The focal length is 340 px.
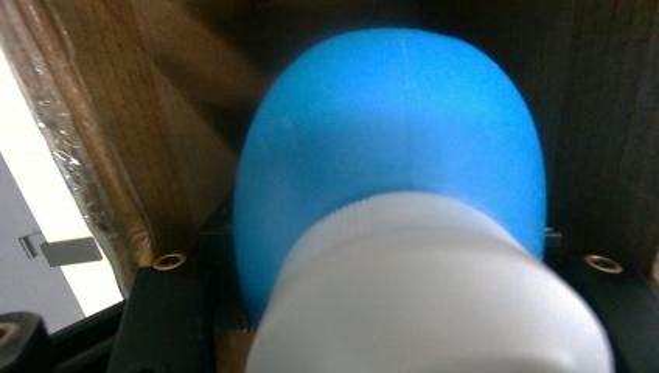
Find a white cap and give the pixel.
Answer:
(428, 292)

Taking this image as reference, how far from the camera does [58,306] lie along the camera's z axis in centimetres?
28.2

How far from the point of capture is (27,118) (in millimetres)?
219

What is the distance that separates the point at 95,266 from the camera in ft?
0.855

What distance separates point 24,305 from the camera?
284 mm

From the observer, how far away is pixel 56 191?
23.7 centimetres

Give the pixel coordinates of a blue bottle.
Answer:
[389,163]

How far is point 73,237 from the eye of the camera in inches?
9.86

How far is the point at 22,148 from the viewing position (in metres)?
0.226

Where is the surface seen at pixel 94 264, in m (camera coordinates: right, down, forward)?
(-0.183, 0.062, 0.260)

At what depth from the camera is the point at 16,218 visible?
254 mm
